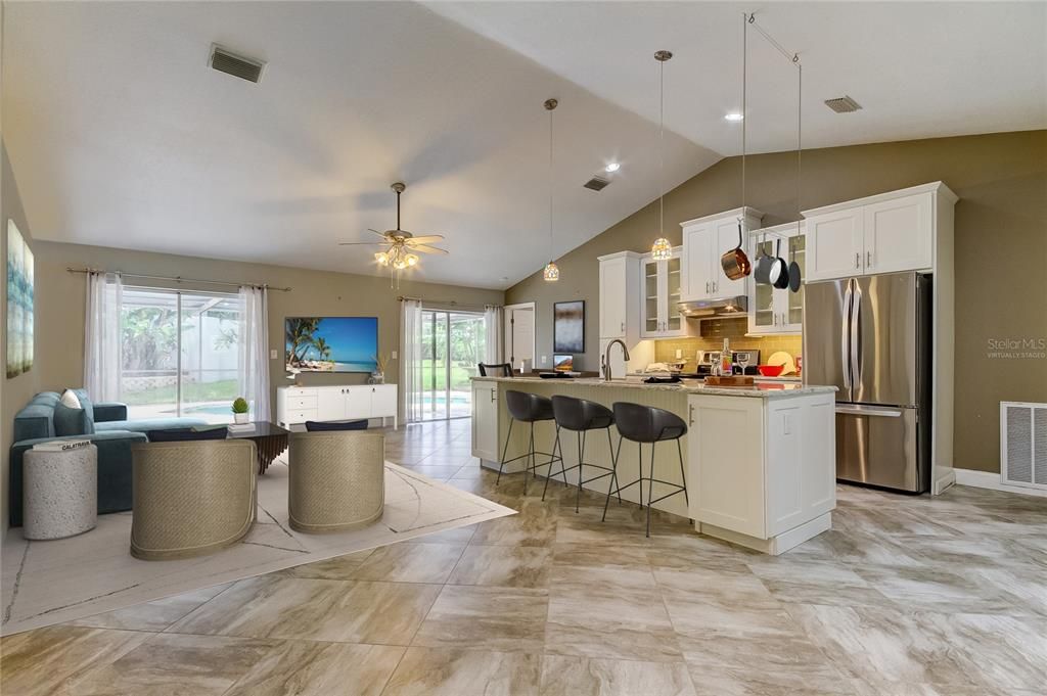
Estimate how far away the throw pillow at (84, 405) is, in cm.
480.3
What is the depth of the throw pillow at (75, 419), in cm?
393.8
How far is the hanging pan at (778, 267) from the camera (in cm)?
364.6
